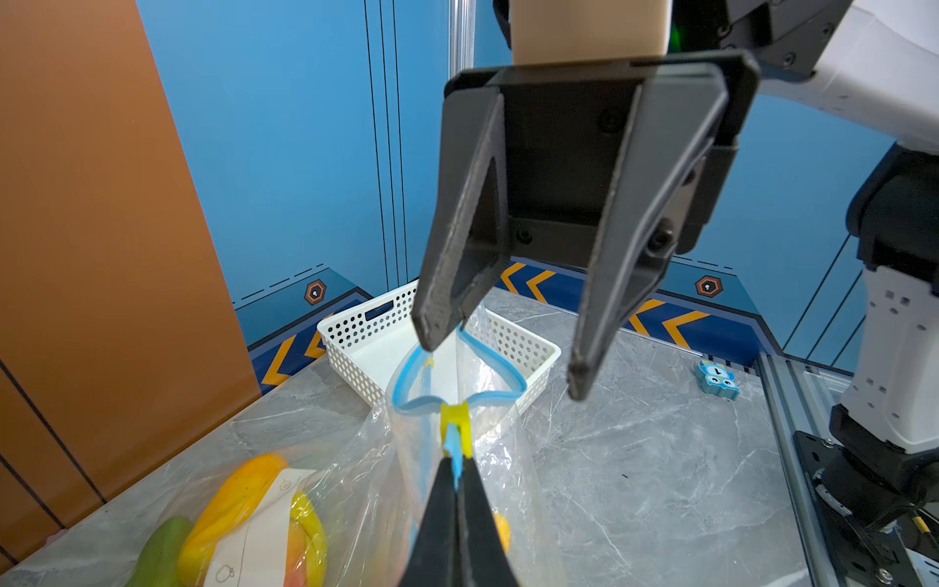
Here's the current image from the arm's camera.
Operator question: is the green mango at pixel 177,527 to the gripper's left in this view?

Yes.

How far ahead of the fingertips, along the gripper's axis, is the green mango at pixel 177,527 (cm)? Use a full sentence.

Measured along the approach axis, the fingertips are short of the green mango at pixel 177,527 by 11.6 centimetres.

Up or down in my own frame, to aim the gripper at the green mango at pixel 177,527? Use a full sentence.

In the gripper's frame, pointing straight at the green mango at pixel 177,527 requires the gripper to move down.

